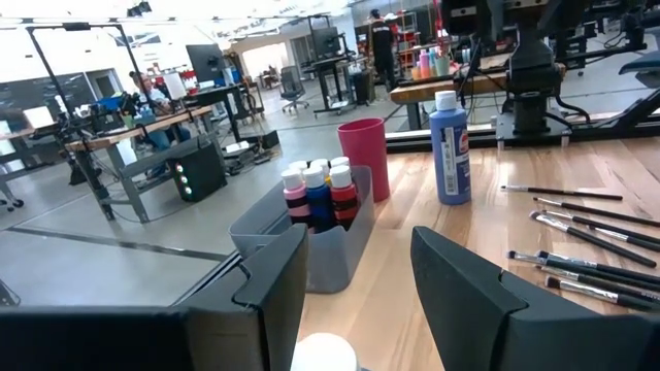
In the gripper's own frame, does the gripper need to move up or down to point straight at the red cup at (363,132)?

down

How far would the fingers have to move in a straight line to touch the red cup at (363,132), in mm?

416mm

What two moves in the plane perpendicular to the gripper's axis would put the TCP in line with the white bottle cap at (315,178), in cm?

left 3.4cm, then down 8.4cm

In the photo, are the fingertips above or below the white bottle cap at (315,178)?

below

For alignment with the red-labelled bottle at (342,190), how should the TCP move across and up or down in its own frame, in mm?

right 2mm, then down 94mm

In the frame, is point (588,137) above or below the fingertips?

above

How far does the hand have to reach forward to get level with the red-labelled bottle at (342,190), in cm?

30.9cm

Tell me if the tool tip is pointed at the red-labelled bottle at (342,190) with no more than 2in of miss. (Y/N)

N

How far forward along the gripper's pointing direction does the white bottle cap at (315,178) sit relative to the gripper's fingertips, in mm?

325mm

